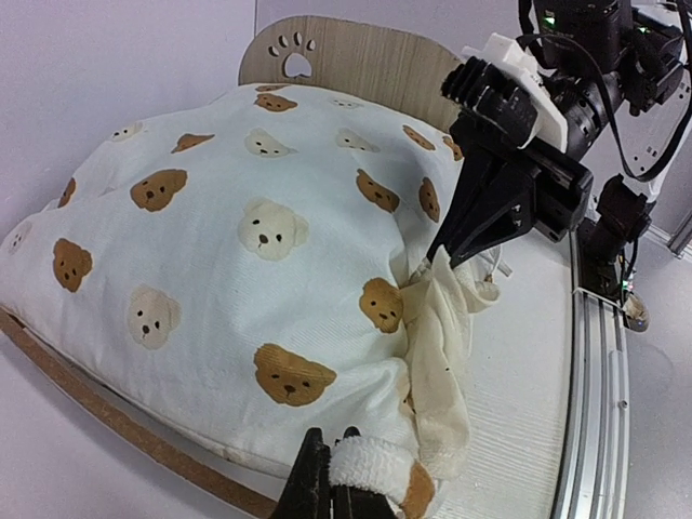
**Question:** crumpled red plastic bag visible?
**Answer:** No

**Question:** Where in the image can you see a headboard? If it isn't there, say "skip".
**Answer:** (346, 60)

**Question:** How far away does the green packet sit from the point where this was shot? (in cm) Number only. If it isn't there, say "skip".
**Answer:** skip

